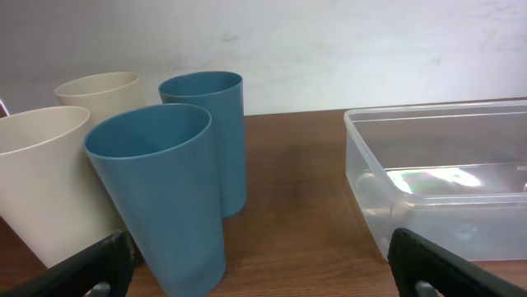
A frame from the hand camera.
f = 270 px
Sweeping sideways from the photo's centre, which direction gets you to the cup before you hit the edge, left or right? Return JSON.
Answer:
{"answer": "left"}
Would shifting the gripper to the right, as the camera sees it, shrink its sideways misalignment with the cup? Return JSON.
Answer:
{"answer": "no"}
